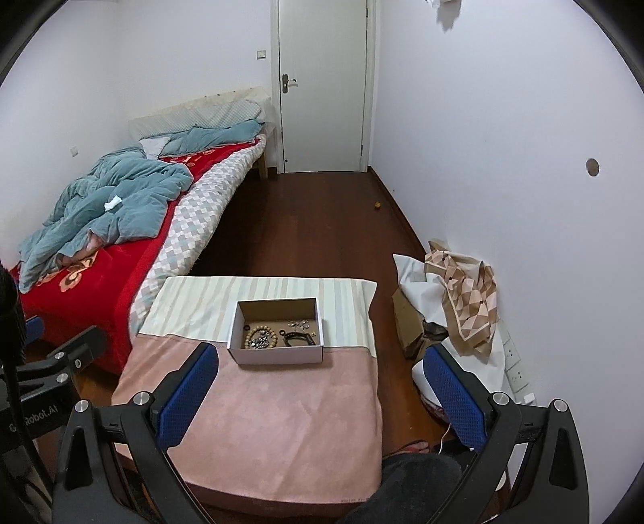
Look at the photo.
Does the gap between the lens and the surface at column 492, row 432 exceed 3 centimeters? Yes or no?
yes
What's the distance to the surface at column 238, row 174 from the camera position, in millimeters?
1333 millimeters
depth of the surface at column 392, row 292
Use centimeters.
124.5 centimeters
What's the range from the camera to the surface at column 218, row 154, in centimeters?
145.0 centimeters
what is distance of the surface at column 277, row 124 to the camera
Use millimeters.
2046 millimeters
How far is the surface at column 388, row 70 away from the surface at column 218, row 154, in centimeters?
148.8 centimeters
